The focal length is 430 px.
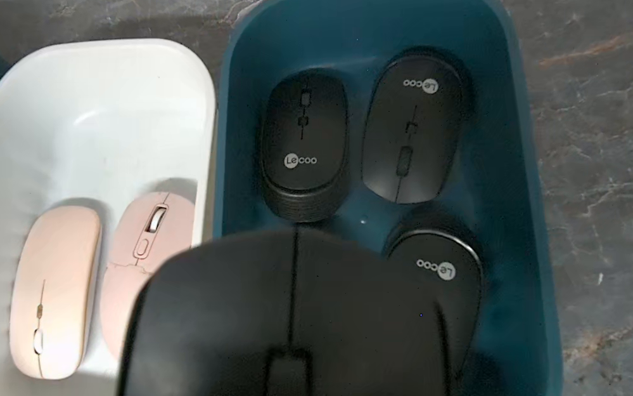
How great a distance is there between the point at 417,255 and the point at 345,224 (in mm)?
55

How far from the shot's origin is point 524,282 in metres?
0.22

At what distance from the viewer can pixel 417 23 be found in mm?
277

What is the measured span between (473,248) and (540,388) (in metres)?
0.07

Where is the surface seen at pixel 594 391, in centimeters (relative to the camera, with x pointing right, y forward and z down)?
(15.4, 25.5, 10.1)

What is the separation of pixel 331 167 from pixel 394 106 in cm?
5.3

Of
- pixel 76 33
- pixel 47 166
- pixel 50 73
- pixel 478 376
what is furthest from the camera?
pixel 76 33

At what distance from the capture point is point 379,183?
0.27 m

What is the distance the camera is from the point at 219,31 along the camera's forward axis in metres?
0.33

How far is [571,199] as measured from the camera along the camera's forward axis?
279 millimetres

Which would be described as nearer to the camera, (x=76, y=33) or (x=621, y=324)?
(x=621, y=324)

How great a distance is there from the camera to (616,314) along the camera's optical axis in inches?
10.33

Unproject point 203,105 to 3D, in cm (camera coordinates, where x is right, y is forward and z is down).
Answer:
(-7.5, 27.1, -5.6)

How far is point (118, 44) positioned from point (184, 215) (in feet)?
0.36

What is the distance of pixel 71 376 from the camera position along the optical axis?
280mm

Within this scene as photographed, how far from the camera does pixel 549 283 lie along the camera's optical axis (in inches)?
8.09

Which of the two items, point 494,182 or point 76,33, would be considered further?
point 76,33

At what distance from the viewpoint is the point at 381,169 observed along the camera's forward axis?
0.27 meters

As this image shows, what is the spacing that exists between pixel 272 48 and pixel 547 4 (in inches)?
7.63

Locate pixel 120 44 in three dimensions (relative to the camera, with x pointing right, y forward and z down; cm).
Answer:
(-12.5, 25.9, -9.1)

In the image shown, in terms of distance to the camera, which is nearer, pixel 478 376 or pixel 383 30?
pixel 478 376

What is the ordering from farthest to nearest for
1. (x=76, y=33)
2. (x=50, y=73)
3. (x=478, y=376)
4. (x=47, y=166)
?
(x=76, y=33), (x=47, y=166), (x=50, y=73), (x=478, y=376)

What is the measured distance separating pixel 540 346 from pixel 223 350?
18.7 cm
